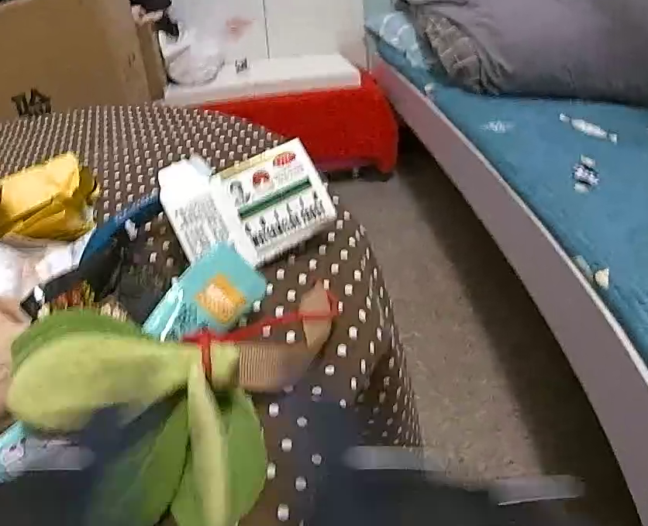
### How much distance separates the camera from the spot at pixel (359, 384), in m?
I'd estimate 0.186 m.

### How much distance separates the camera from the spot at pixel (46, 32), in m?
I'd estimate 0.847 m.

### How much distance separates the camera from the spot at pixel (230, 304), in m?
I'd estimate 0.187 m.

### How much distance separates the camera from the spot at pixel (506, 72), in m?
I'd estimate 1.125 m.

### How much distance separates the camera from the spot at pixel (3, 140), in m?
I'd estimate 0.407 m.

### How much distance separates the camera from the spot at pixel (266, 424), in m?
I'd estimate 0.163 m.

